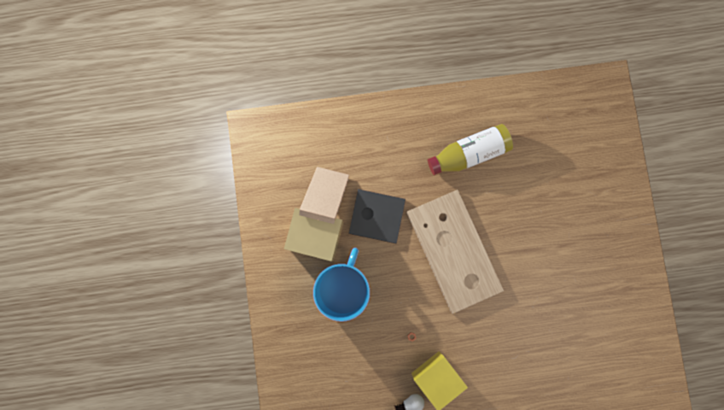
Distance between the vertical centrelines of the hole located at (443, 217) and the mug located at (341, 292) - 0.208m
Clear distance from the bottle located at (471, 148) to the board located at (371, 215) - 0.062m
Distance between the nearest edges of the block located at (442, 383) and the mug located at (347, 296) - 0.136m
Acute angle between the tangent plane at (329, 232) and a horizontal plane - 0 degrees
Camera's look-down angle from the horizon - 84 degrees
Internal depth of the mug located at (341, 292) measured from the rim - 0.080m
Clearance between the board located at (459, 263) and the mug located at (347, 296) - 0.105m
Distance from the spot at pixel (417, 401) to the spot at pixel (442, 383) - 0.059m
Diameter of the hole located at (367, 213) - 0.021m
